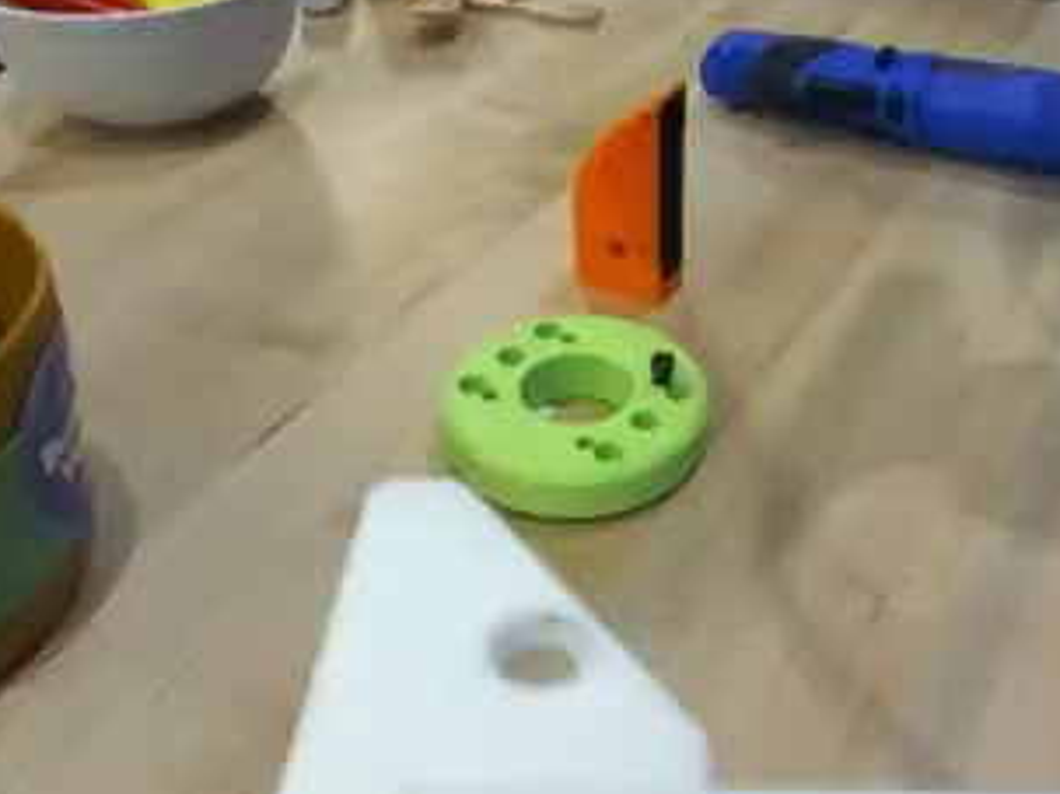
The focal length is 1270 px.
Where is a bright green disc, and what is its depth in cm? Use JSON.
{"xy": [578, 393], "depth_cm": 44.4}
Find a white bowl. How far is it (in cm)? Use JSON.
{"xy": [152, 68], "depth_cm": 55.9}
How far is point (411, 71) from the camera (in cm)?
66.9
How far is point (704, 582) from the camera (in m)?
0.382
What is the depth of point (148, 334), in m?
0.476
